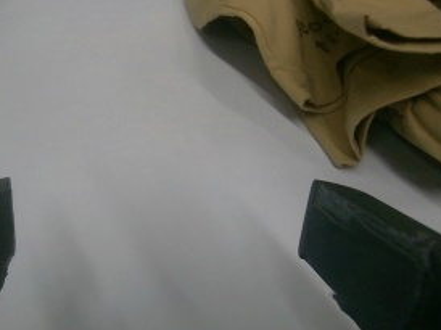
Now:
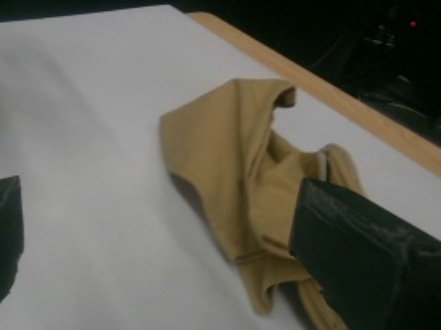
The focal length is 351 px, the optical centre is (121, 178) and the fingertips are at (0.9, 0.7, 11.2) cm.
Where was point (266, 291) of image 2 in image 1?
[354, 130]
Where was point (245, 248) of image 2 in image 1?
[313, 96]
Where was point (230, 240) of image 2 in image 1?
[296, 82]
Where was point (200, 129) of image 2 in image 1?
out of view
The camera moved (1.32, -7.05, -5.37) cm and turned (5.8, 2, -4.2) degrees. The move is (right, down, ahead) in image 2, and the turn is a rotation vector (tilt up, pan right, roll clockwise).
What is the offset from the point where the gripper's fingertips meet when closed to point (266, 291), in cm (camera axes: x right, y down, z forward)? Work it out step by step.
Match in image 1: (354, 130)
Lens distortion: small
With the camera's turn undone = (354, 130) rotated by (-5.8, -2, 4.2) degrees = (337, 183)
Parallax in y = 183 - 291 = -108 px
Pixels from centre = 183 - 178 = 5 px
Depth = (focal length * move down - pixels from centre * move ahead) / parallax = (351 * (-7.05) - 5 * (-5.37)) / (-108) = (-2474.55 - (-26.85)) / (-108) = -2447.7 / (-108) = 22.7 cm
Right of the camera = (x - centre x) * depth / focal length = (266 - 121) * 22.7 / 351 = 9.4 cm
Down from the camera = (y - centre y) * depth / focal length = (291 - 178) * 22.7 / 351 = 7.3 cm
From the fingertips = (right, down, depth) - fingertips = (9.4, 7.3, 22.7) - (0.9, 0.7, 11.2) = (8.5, 6.6, 11.5) cm
Is that point where the fingertips would close? no
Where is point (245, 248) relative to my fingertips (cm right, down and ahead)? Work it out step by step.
Match in image 1: (313, 96)
Lens distortion: small
With the camera's turn undone = (313, 96) rotated by (-5.8, -2, 4.2) degrees = (298, 147)
Parallax in y = 147 - 248 = -101 px
Pixels from centre = 147 - 178 = -31 px
Depth = (focal length * move down - pixels from centre * move ahead) / parallax = (351 * (-7.05) - (-31) * (-5.37)) / (-101) = (-2474.55 - 166.47) / (-101) = -2641.02 / (-101) = 26.1 cm
Right of the camera = (x - centre x) * depth / focal length = (245 - 121) * 26.1 / 351 = 9.2 cm
Down from the camera = (y - centre y) * depth / focal length = (248 - 178) * 26.1 / 351 = 5.2 cm
From the fingertips = (right, down, depth) - fingertips = (9.2, 5.2, 26.1) - (0.9, 0.7, 11.2) = (8.3, 4.5, 14.9) cm
Is that point where the fingertips would close? no
